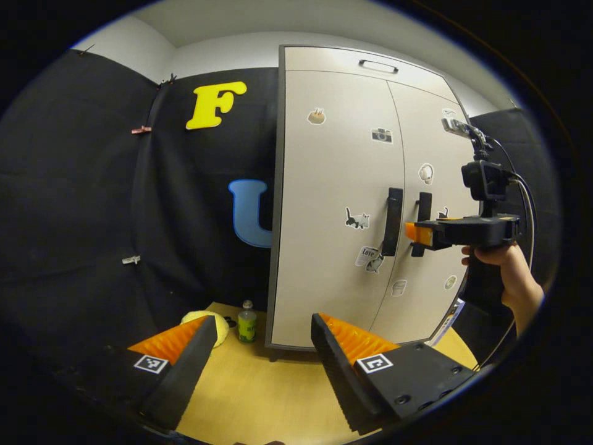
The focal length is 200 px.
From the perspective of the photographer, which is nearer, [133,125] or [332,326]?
[332,326]

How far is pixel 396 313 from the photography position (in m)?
0.410

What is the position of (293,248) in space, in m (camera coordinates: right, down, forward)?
(-0.006, 0.061, 0.400)

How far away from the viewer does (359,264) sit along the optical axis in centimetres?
39.8

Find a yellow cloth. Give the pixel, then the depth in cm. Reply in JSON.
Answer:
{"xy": [222, 335], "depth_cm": 54.9}

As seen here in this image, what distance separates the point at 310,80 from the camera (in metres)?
0.344

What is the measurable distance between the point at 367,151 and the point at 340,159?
0.206ft

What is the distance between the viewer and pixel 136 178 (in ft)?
2.168

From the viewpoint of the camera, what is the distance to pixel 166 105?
26.49 inches

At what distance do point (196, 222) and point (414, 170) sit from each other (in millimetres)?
812

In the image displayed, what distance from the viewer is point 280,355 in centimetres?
51.7

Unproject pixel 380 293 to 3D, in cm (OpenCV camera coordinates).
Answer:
(20.1, 18.2, 40.6)

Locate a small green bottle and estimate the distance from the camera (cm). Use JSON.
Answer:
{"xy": [248, 322], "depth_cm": 55.6}

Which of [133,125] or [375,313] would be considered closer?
[375,313]

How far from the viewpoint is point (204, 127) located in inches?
28.43

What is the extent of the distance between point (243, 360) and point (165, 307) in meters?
0.618

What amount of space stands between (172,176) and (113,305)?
29.28 inches

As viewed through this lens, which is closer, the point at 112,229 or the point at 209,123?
the point at 112,229

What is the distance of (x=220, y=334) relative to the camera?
1.777 ft

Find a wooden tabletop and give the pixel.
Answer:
(264, 389)
